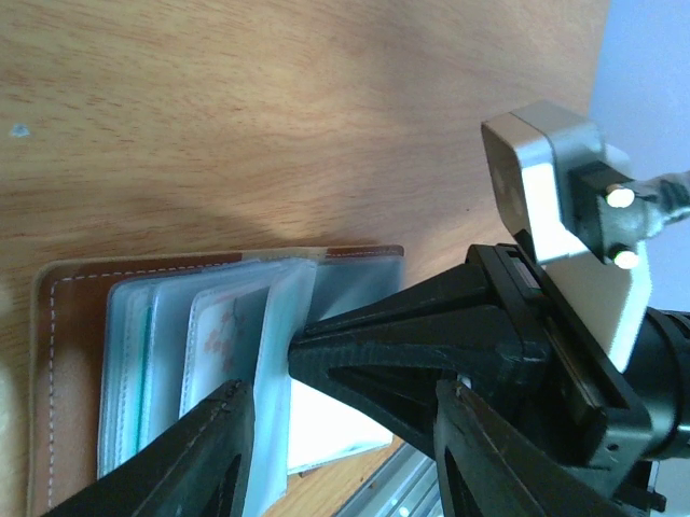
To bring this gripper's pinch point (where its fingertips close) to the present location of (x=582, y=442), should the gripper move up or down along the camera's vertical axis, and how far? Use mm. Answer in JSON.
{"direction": "down", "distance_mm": 19}

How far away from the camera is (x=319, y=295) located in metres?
0.171

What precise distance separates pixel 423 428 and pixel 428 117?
15.4 cm

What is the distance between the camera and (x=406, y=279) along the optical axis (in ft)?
0.800

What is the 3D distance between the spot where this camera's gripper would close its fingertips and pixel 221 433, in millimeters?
29

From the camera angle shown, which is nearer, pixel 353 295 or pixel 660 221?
pixel 660 221

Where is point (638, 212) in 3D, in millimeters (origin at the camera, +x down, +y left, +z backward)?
(-11, -74, -104)

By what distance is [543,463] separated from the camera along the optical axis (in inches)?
2.37

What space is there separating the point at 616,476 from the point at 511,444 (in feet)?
0.262

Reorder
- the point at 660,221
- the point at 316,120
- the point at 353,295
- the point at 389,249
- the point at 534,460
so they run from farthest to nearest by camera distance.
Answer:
the point at 389,249, the point at 353,295, the point at 316,120, the point at 660,221, the point at 534,460

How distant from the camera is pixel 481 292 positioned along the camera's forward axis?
0.518ft

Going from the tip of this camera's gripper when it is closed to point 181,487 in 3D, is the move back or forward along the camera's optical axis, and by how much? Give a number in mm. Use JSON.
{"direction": "back", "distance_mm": 33}

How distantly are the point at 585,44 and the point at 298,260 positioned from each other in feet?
1.627

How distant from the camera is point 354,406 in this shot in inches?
6.29

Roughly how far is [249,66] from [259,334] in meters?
0.084

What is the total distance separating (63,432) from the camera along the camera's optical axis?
0.349 ft

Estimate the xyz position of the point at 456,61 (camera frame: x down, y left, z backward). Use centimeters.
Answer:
(-10.9, -6.5, -23.6)

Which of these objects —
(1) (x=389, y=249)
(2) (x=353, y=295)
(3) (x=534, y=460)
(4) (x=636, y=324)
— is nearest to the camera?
(3) (x=534, y=460)

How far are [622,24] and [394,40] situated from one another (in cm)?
54.2

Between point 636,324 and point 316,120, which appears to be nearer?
point 636,324

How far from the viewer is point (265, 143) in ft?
0.461

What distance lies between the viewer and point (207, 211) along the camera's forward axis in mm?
128

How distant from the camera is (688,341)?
14.9 cm

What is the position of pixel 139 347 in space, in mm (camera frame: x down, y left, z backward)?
(24, 52, -107)

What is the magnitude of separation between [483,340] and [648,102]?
0.594 metres

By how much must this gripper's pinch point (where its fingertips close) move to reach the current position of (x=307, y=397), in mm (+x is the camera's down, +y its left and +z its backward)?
(23, 14, -73)

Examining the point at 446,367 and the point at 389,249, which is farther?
the point at 389,249
